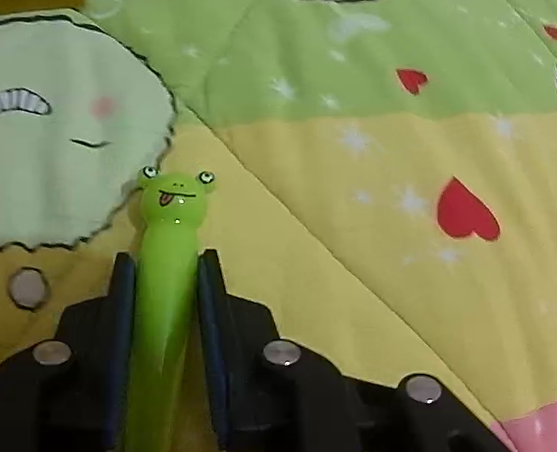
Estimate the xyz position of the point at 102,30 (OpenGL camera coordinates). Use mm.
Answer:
(-73, 83, -176)

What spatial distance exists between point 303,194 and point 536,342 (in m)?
0.098

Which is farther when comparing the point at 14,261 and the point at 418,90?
the point at 418,90

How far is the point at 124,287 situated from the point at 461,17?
22.3cm

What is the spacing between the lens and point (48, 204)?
132 millimetres

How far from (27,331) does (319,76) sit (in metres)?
0.141

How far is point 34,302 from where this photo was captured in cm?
11.7

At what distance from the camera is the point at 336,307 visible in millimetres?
136

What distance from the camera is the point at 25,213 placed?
0.129 metres

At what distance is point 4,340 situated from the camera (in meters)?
0.110

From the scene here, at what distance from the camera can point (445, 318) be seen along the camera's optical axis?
0.140m

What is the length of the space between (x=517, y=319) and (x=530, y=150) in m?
0.077

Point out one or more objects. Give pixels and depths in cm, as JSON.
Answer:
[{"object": "green frog-handled utensil", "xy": [164, 305], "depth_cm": 11.0}]

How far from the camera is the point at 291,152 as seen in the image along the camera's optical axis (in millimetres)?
160

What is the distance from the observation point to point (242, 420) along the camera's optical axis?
73 mm

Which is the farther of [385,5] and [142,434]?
[385,5]

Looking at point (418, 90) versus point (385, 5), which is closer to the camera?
point (418, 90)

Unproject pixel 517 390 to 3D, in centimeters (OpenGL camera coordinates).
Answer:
(8.0, -5.6, -13.2)
